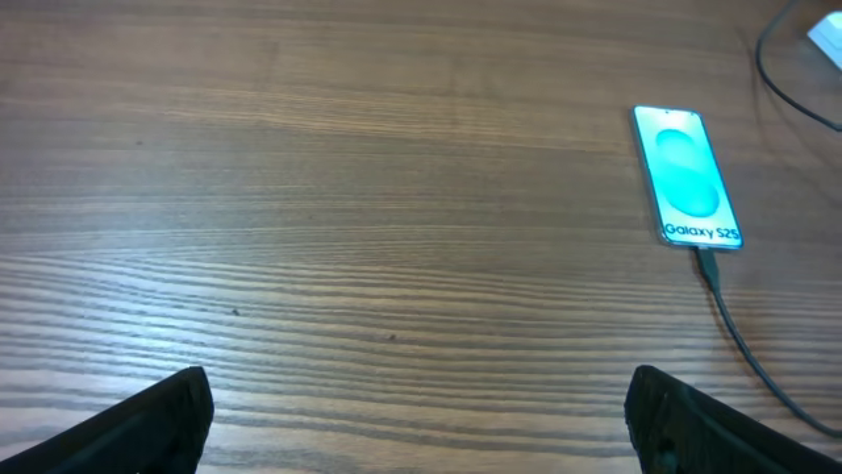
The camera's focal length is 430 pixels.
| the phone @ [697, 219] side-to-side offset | 23.1 centimetres to the right. |
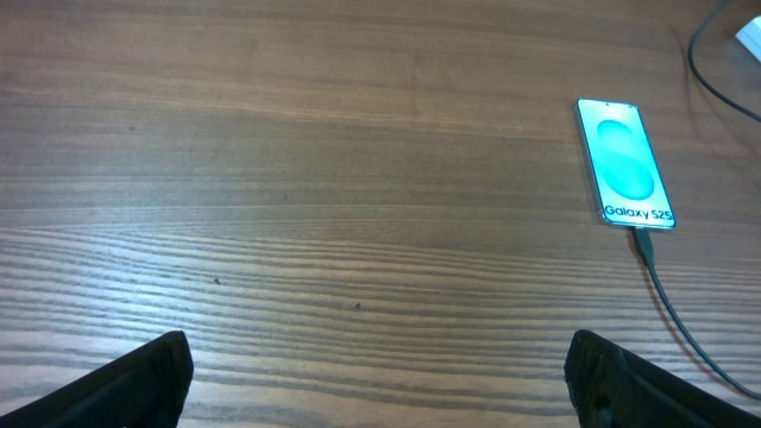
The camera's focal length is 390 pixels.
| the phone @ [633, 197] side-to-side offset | 23.4 centimetres to the right. |
